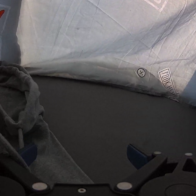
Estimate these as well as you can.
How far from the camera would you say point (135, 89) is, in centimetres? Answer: About 44.2 centimetres.
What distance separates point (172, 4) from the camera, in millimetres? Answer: About 277 millimetres.
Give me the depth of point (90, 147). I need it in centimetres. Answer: About 25.8 centimetres.
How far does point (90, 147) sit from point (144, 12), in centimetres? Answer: About 33.3 centimetres.
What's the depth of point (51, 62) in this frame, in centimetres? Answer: About 37.4 centimetres.
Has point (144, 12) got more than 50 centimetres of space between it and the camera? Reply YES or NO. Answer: NO.
